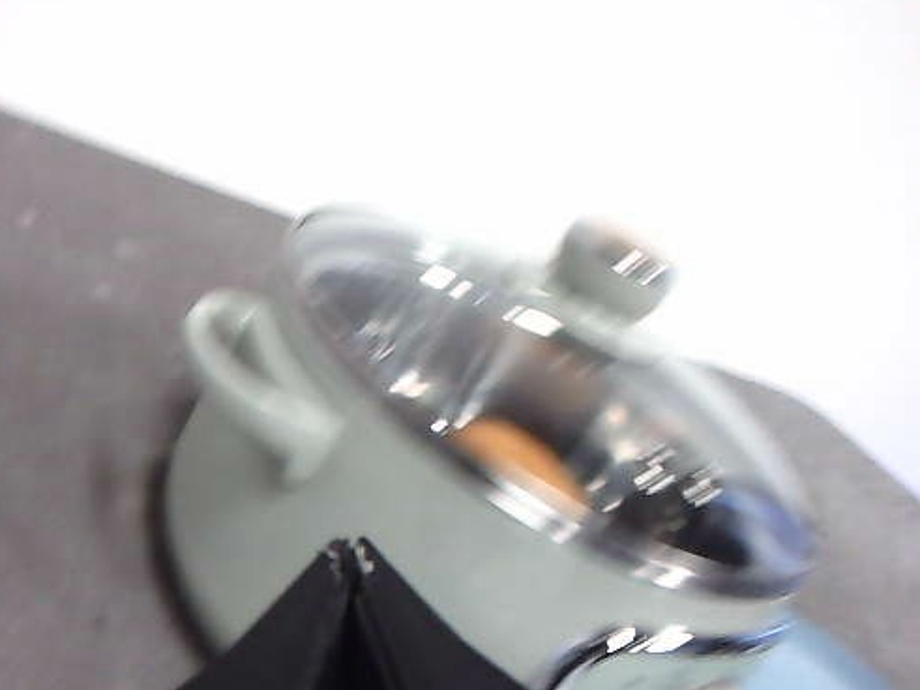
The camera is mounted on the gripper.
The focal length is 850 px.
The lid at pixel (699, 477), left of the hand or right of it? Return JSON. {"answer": "right"}
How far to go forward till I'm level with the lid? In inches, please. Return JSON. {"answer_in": 9.6}
